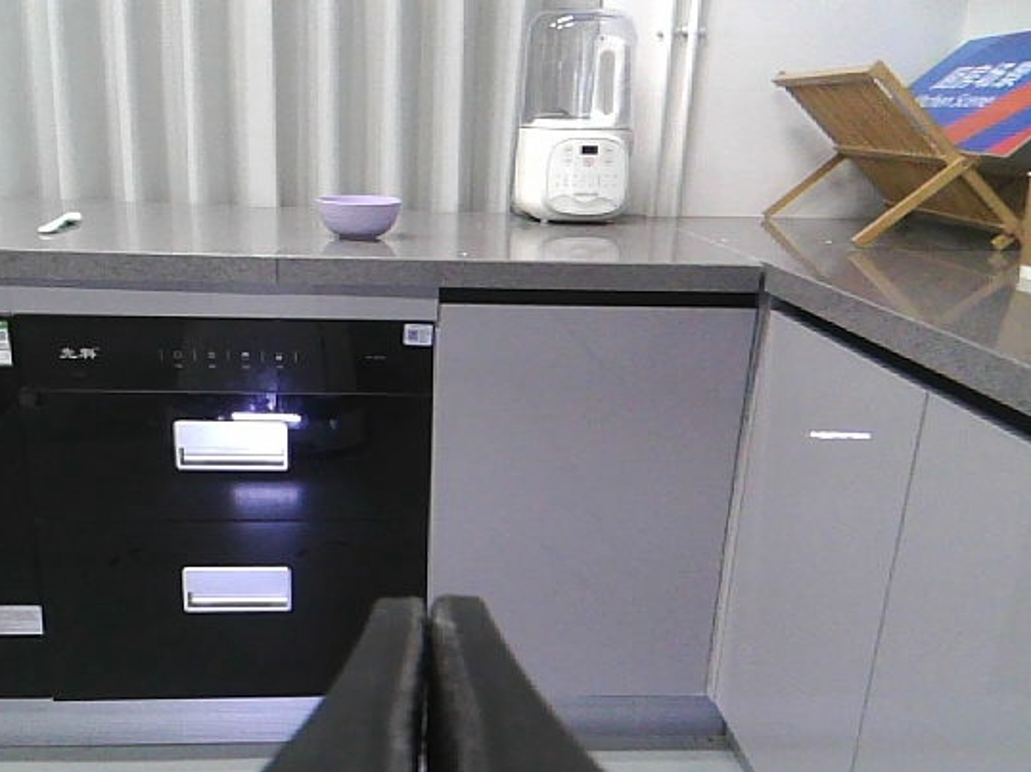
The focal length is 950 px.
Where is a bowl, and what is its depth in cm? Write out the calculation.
Position in the image: (349, 215)
Edge pixels: (320, 217), (395, 217)
Span in pixels = 395 − 320 = 75 px
Real span ≈ 11.5 cm
Depth = focal length × real span ÷ span in pixels = 950 × 11.5 ÷ 75 = 145.7 cm
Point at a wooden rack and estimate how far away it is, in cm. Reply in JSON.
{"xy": [878, 129], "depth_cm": 159.9}
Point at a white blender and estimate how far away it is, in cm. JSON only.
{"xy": [575, 125], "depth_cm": 170.8}
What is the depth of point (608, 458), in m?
1.447
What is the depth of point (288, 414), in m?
1.399
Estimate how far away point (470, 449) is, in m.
1.430
